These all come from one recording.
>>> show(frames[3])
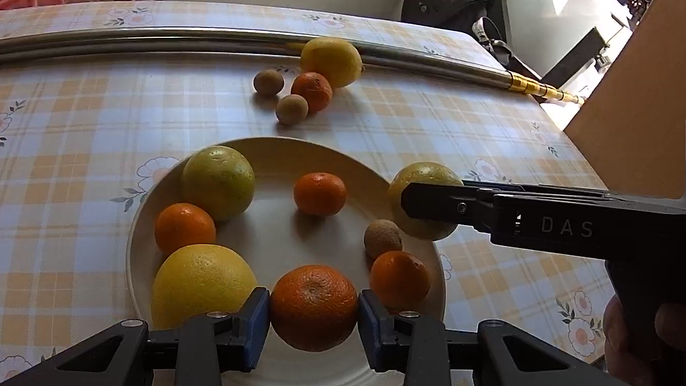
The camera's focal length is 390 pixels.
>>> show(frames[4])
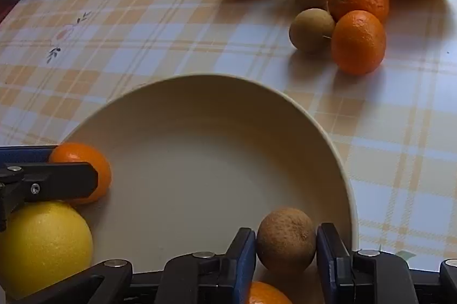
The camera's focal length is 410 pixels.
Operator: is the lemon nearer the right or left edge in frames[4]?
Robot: left
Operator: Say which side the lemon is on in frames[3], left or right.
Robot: left
